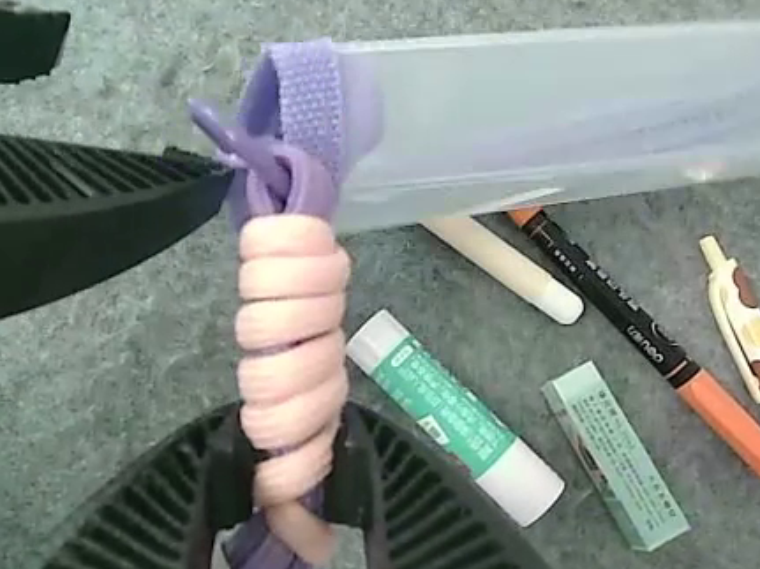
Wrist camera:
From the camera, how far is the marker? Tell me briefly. Approximately 26.6 cm.
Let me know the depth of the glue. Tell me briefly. Close to 24.7 cm.
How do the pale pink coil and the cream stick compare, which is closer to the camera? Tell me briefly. It looks like the pale pink coil is nearer.
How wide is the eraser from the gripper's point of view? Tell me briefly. About 1.9 cm, judging by the image.
